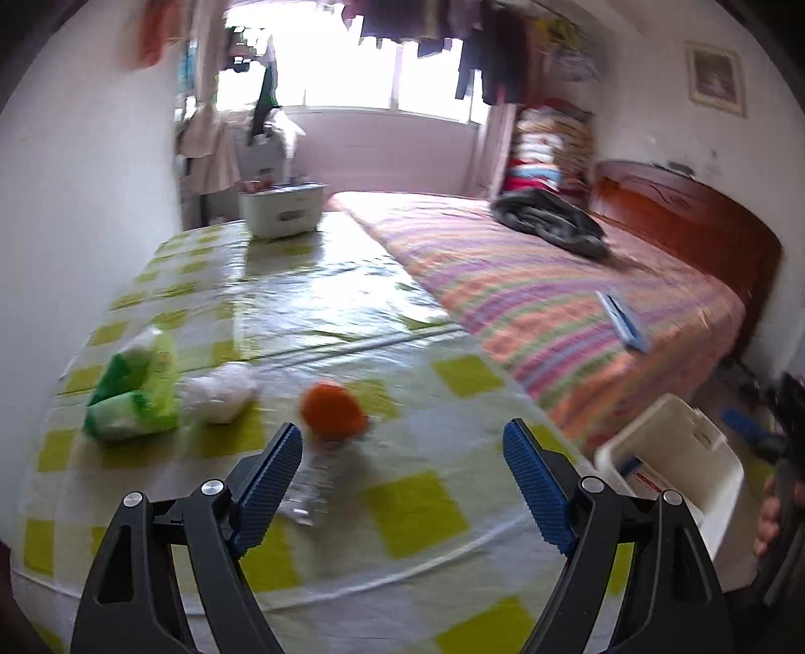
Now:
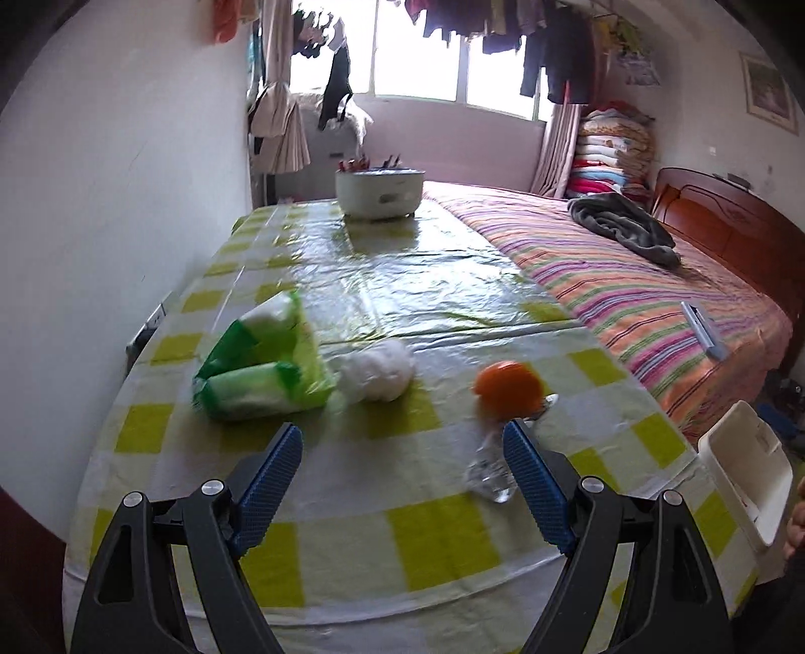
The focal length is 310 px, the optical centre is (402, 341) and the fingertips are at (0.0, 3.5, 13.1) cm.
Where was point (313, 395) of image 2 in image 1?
[161, 419]
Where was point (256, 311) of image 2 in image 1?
[132, 344]
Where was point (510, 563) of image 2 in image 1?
[311, 586]
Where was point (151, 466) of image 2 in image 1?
[59, 481]
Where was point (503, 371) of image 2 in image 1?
[320, 392]
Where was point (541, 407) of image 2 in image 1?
[360, 427]
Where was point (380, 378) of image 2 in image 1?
[204, 402]
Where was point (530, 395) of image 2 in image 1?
[347, 416]
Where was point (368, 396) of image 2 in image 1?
[200, 419]
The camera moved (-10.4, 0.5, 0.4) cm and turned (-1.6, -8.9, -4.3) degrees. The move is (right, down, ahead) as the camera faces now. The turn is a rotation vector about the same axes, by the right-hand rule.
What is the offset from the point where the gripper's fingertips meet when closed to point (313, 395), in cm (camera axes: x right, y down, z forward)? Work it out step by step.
Match in image 1: (161, 419)
Lens distortion: too large to triangulate
Depth ≈ 21.7 cm
Right of the camera ≈ -6.5 cm
Down from the camera ≈ 3.9 cm
Offset = (right, down, depth) − fingertips = (-6.5, 3.9, 21.7) − (0.0, 3.5, 13.1) = (-6.5, 0.4, 8.6) cm
Between the fingers? no
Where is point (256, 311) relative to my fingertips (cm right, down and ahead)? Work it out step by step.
Match in image 1: (132, 344)
Lens distortion: too large to triangulate
Depth ≈ 25.8 cm
Right of the camera ≈ -13.2 cm
Down from the camera ≈ -2.7 cm
Offset = (right, down, depth) − fingertips = (-13.2, -2.7, 25.8) − (0.0, 3.5, 13.1) = (-13.2, -6.2, 12.7) cm
Between the fingers? no
